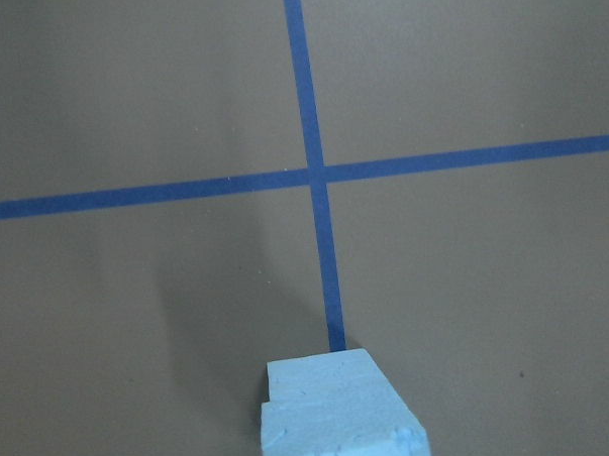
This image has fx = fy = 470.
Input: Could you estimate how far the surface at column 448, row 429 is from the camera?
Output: About 29.3 centimetres.
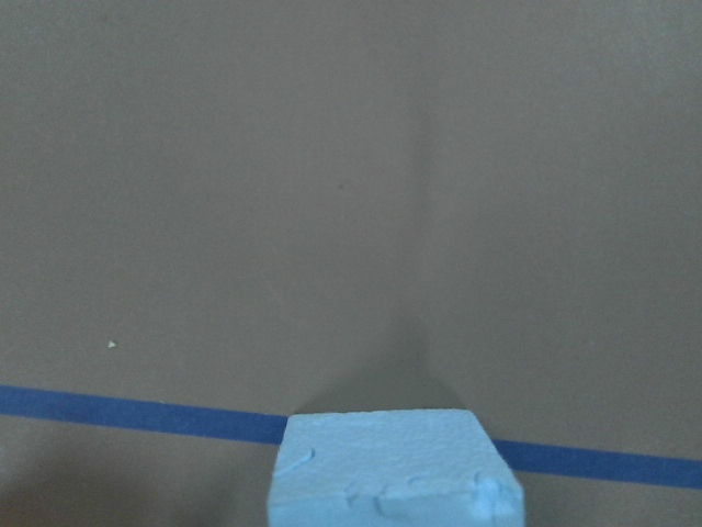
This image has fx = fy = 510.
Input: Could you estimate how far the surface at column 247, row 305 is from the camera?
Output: About 17.0 centimetres.
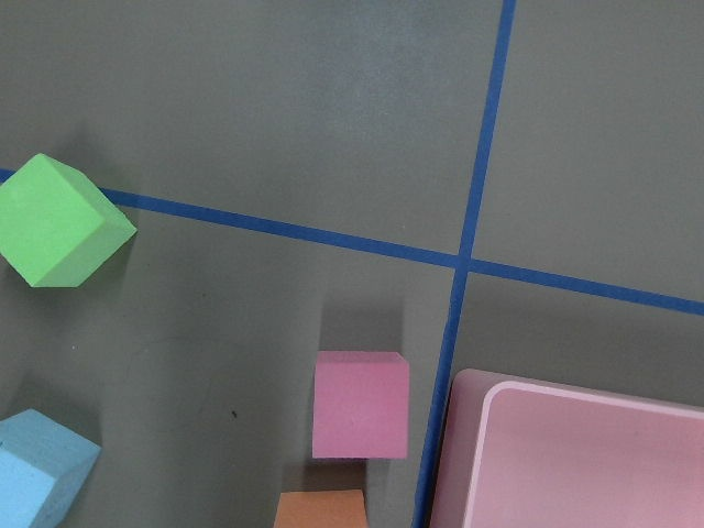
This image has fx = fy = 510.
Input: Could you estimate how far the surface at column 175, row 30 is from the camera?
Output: About 37.6 centimetres.
